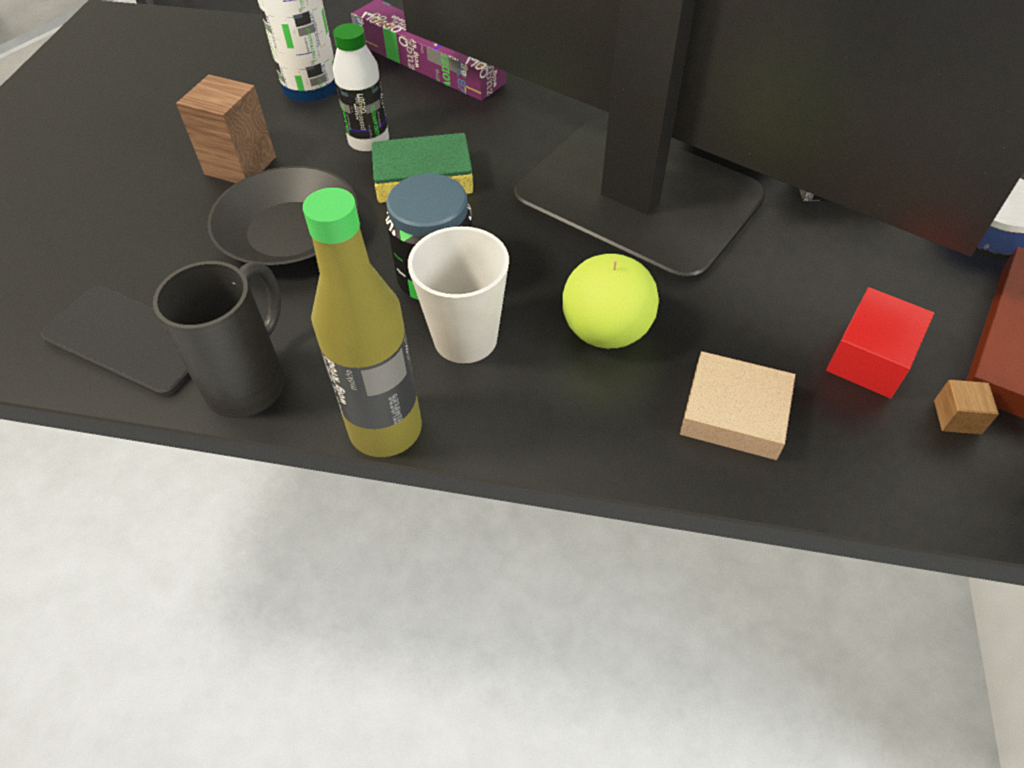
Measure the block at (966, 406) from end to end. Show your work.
Real size: about 4.1 cm
Opposite edges: (964, 432), (968, 381)
Size in pixels = sqrt((968 - 964)^2 + (432 - 381)^2) = 51 px
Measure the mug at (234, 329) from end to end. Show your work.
Real size: about 12.6 cm
Opposite edges: (197, 263), (274, 401)
Size in pixels = sqrt((274 - 197)^2 + (401 - 263)^2) = 158 px
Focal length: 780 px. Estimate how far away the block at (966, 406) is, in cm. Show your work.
Depth = focal length * real size / size in pixels = 780 * 4.1 / 51 = 62.7 cm
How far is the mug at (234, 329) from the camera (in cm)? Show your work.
Depth = focal length * real size / size in pixels = 780 * 12.6 / 158 = 62.2 cm
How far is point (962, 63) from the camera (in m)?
0.54
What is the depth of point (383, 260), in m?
0.76
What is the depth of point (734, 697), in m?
1.35
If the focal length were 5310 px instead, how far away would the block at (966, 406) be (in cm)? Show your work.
Depth = focal length * real size / size in pixels = 5310 * 4.1 / 51 = 426.9 cm
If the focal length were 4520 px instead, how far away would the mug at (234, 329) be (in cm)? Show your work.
Depth = focal length * real size / size in pixels = 4520 * 12.6 / 158 = 360.5 cm
